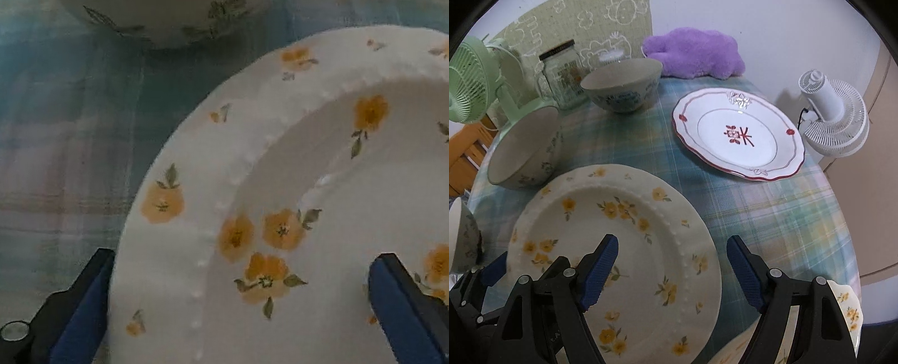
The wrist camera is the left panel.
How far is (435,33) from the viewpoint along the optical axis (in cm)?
12.8

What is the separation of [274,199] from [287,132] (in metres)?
0.022

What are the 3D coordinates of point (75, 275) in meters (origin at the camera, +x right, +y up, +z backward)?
(-0.054, -0.035, -0.130)

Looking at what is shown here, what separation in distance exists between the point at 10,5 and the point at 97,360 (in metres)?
0.196

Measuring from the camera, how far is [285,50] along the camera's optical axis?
12.5 cm

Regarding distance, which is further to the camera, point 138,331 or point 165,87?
point 165,87

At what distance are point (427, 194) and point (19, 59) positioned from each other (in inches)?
7.69

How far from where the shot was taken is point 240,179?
112 millimetres

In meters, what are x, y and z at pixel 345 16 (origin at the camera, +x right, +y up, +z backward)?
(0.061, 0.083, -0.173)

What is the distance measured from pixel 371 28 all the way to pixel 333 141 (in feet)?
0.156

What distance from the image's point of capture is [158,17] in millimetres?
108

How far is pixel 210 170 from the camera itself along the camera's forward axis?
4.34 inches

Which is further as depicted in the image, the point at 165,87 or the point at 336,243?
the point at 165,87

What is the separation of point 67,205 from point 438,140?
145mm

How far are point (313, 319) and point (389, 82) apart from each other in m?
0.086

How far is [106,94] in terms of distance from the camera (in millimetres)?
158

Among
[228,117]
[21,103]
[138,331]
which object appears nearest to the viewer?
[138,331]

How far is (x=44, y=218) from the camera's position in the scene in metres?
0.138

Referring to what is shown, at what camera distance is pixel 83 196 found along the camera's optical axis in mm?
141

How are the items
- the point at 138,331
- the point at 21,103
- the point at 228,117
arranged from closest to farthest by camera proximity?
the point at 138,331
the point at 228,117
the point at 21,103

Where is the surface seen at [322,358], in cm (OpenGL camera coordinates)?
(3.1, -5.9, -11.4)

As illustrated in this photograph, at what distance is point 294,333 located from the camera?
114 mm

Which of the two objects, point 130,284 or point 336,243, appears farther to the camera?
point 336,243
